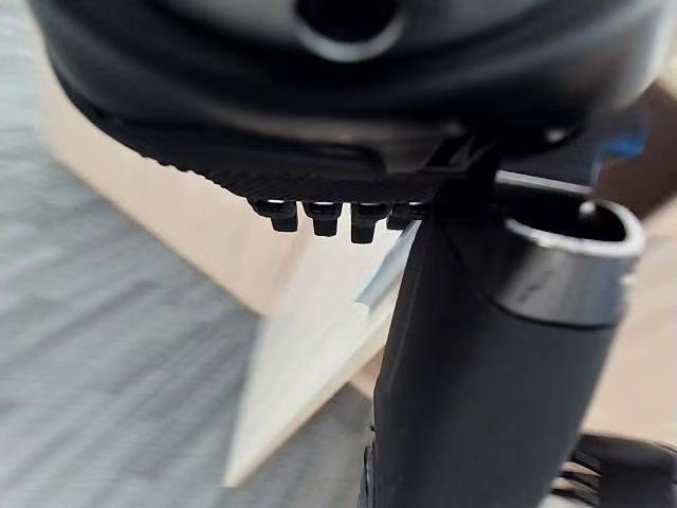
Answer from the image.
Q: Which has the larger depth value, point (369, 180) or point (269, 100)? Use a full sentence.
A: Measured from the camera, the farther of point (369, 180) and point (269, 100) is point (369, 180).
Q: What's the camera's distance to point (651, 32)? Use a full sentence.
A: The camera is separated from point (651, 32) by 3.5 cm.
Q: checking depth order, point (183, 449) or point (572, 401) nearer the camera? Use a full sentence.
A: Looking at point (183, 449) and point (572, 401), what sits nearer the lens is point (572, 401).
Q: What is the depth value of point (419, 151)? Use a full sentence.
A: From the viewpoint of this photo, point (419, 151) is 5.0 cm away.
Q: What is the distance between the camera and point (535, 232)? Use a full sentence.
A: By my estimate, point (535, 232) is 3.9 cm from the camera.
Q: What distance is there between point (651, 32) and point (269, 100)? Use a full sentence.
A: The actual distance between point (651, 32) and point (269, 100) is close to 4.7 cm.
